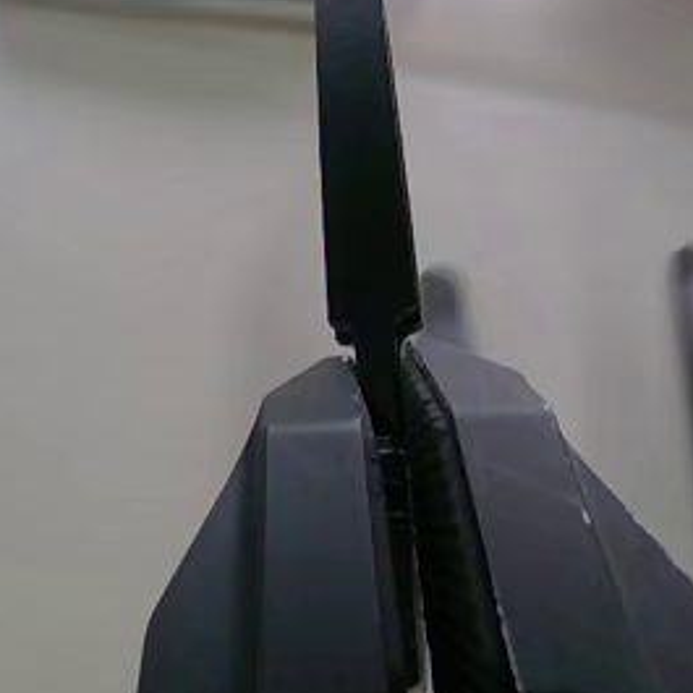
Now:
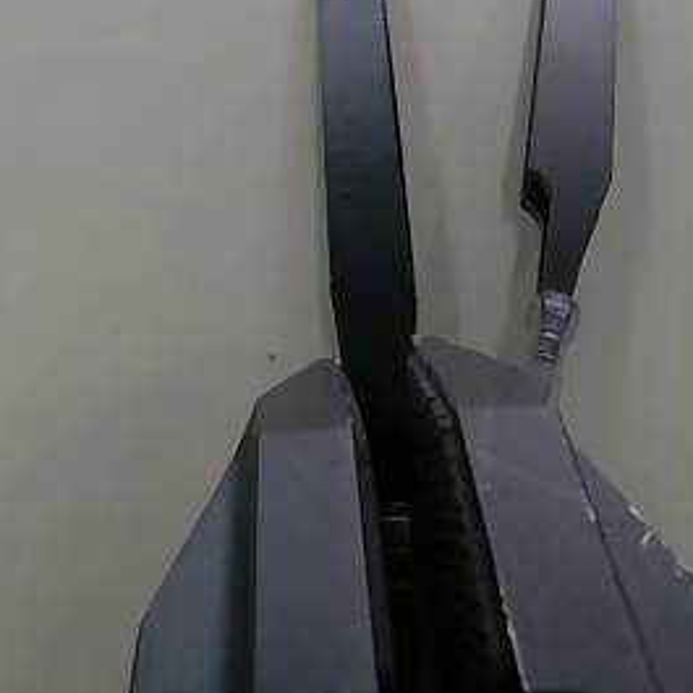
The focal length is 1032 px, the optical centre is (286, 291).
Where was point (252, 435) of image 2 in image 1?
on the gripper
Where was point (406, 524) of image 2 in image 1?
on the gripper
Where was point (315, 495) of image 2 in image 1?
on the gripper
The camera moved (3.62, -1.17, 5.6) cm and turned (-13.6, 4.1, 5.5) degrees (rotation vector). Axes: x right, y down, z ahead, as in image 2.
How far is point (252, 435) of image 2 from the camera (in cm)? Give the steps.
In image 1: it moves with the camera, so can't triangulate
Depth by eye ≈ 7.7 cm
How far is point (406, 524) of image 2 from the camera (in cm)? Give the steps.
In image 1: it moves with the camera, so can't triangulate
Depth by eye ≈ 8.6 cm
